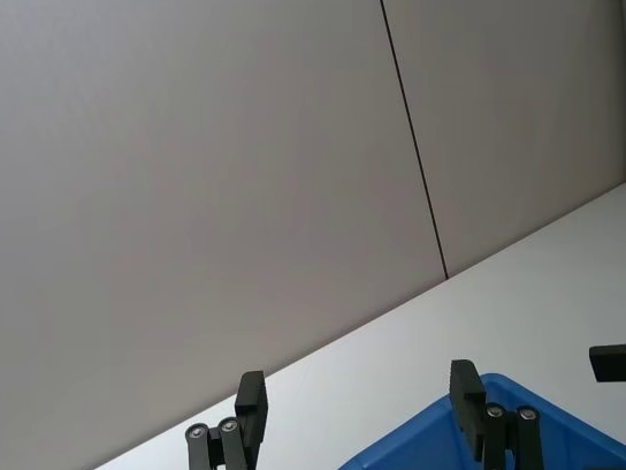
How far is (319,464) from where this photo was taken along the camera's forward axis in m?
0.394

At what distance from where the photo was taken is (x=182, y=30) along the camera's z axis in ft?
1.487

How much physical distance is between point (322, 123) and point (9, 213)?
32.5cm

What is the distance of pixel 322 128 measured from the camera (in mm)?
530

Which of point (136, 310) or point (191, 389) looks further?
point (191, 389)

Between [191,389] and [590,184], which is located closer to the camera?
[191,389]

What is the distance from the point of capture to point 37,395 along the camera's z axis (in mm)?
446

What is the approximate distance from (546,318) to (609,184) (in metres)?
0.414

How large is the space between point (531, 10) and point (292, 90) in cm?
38.9

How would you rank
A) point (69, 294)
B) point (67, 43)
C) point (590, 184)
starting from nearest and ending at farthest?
point (67, 43)
point (69, 294)
point (590, 184)

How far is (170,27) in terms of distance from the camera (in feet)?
1.472

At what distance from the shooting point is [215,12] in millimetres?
464

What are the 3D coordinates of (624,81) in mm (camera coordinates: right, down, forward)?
(523, -258, 729)

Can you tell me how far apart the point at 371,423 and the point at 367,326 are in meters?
0.166

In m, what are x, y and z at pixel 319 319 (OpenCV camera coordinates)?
(0.008, 0.105, 0.567)

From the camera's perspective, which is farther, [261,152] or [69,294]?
[261,152]

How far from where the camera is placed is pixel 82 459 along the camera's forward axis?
471 mm

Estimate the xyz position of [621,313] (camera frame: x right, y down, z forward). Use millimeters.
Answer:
(325, 83, 460)

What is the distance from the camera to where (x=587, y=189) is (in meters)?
0.740

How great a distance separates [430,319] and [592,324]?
0.572 ft

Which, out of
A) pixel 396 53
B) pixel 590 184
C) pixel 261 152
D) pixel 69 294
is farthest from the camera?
pixel 590 184

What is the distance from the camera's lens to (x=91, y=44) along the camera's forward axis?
0.423 m

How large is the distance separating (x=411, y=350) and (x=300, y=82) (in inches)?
12.87
